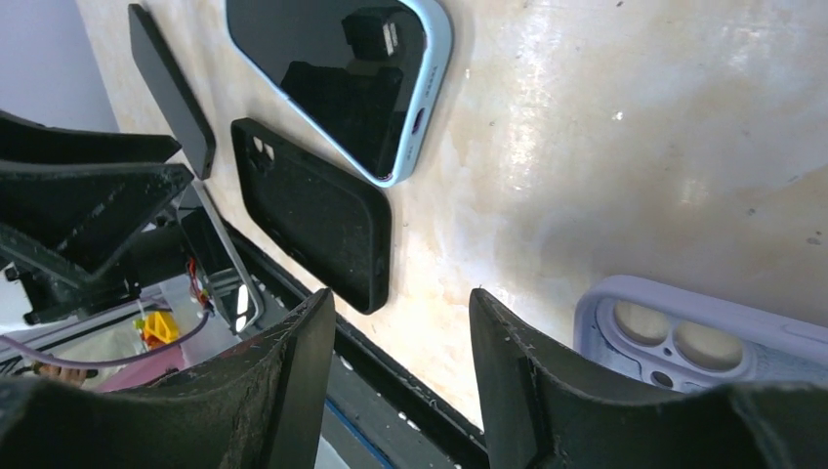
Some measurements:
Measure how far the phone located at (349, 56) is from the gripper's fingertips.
9.7 centimeters
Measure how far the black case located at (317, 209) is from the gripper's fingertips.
11.4 centimeters
